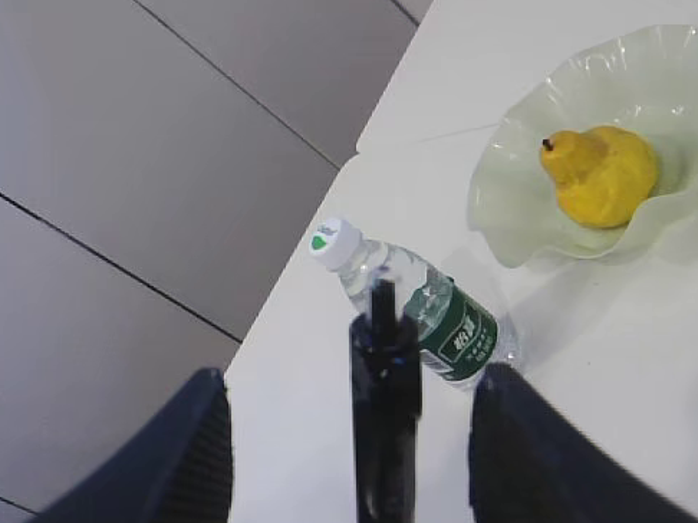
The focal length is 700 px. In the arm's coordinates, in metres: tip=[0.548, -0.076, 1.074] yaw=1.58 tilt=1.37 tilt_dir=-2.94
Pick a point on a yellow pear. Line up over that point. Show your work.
Yellow pear: pixel (596, 165)
Where the gripper would land: below the image
Error right in the image ≈ 0.008 m
Error up in the image ≈ 0.328 m
Image right, in the arm's axes = (cos(yaw), sin(yaw)) = (cos(1.58), sin(1.58)) = (-0.009, 1.000)
Image up, in the arm's axes = (-sin(yaw), cos(yaw)) = (-1.000, -0.009)
Move = error right × image right + error up × image up = 0.008 × (-0.009, 1.000) + 0.328 × (-1.000, -0.009) = (-0.328, 0.005) m
New position = tip + move = (0.548, -0.076) + (-0.328, 0.005) = (0.220, -0.071) m
Distance to move = √((-0.328)² + 0.005²) = 0.328 m
Lined up before moving (within 0.02 m)? 0.328 ≥ 0.02, so no
